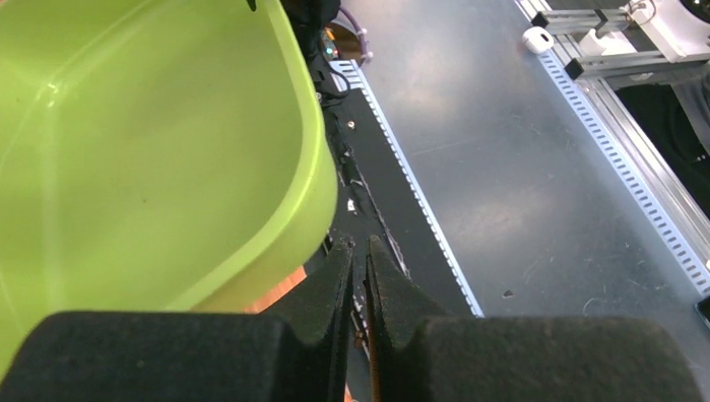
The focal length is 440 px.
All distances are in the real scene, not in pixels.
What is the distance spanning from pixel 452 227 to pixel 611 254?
0.23m

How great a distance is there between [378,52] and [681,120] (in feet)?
1.90

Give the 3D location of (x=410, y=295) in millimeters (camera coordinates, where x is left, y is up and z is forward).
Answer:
(-11, -19, 89)

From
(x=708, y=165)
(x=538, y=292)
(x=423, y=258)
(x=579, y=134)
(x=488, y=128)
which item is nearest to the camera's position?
(x=538, y=292)

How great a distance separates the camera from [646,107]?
0.73 metres

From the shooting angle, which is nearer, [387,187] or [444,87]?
[387,187]

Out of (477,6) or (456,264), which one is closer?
(456,264)

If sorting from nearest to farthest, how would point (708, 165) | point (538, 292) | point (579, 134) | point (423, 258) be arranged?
1. point (538, 292)
2. point (423, 258)
3. point (579, 134)
4. point (708, 165)

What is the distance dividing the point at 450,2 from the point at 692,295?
0.52 meters

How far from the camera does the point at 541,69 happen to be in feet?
2.12

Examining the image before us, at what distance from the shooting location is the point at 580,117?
2.089 feet

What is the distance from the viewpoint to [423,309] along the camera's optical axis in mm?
82

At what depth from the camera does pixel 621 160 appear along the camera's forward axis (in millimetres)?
630

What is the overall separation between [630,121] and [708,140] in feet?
0.58

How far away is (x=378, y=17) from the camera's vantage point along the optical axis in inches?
22.43

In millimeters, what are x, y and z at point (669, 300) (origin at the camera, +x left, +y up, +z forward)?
(-405, -129, 557)

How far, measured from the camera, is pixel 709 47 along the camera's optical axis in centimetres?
70.5

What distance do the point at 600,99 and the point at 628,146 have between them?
0.08 m

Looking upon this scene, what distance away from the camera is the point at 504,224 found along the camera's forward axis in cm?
51.1

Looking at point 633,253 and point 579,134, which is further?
point 579,134

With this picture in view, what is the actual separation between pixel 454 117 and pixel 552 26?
0.948ft

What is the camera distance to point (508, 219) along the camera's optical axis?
0.52 metres

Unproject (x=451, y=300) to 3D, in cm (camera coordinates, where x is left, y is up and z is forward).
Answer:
(-9.8, -10.1, 44.7)
